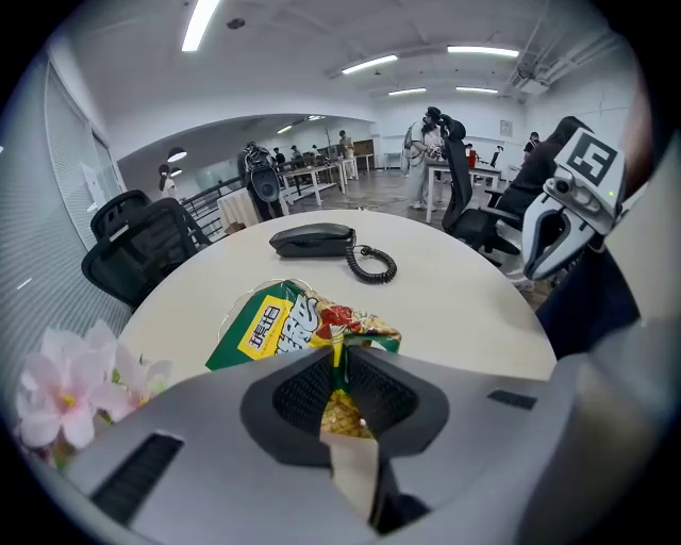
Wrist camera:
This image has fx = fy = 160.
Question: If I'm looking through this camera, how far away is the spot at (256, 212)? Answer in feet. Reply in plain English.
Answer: 7.1 ft.

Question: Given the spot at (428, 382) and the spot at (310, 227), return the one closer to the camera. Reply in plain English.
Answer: The spot at (428, 382) is closer.

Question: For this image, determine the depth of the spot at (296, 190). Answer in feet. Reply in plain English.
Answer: Depth: 12.1 ft.

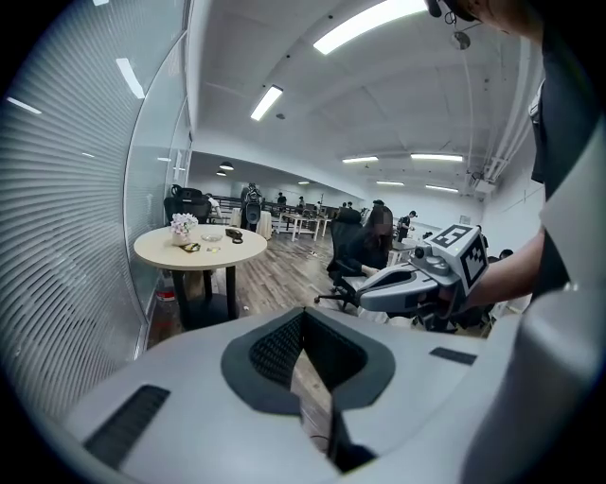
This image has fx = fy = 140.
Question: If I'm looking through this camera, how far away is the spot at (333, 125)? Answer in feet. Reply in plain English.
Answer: 11.0 ft.

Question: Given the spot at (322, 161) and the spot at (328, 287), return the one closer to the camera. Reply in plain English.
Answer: The spot at (328, 287) is closer.

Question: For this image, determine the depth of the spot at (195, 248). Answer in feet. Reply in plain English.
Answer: Depth: 2.3 ft.

